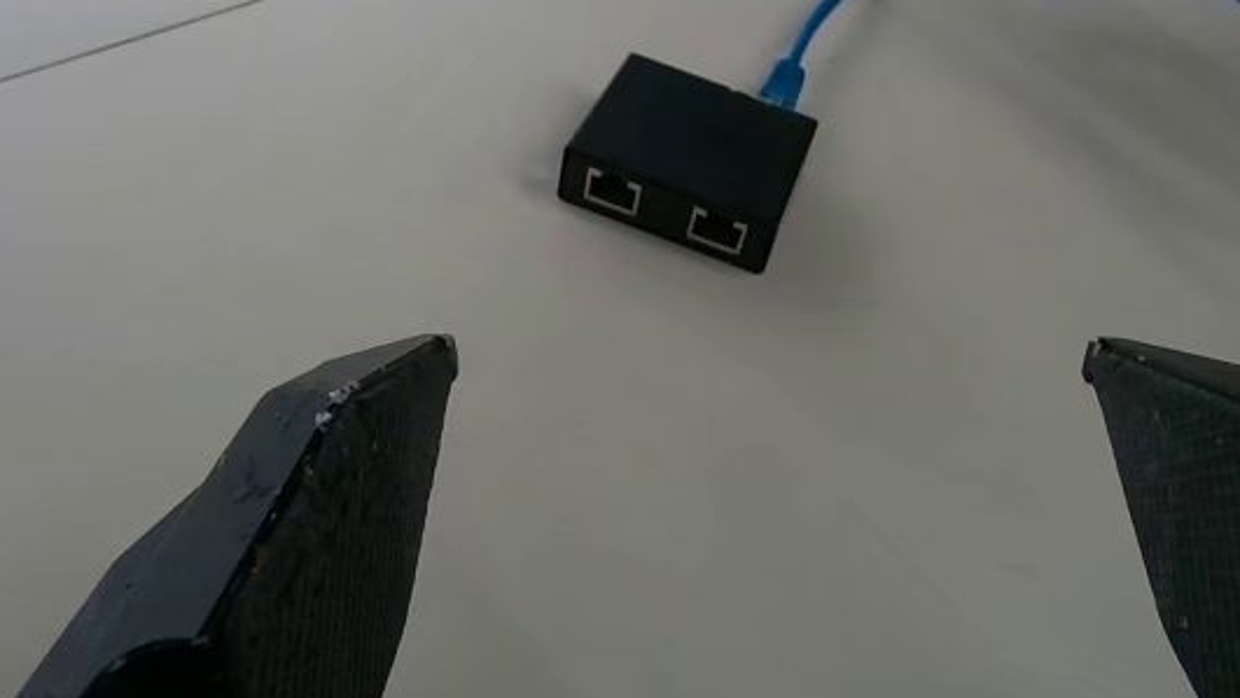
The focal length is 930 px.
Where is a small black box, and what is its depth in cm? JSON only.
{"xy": [678, 157], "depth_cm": 20.8}
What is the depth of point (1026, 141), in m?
0.252
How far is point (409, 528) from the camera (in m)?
0.086
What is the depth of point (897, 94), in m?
0.253
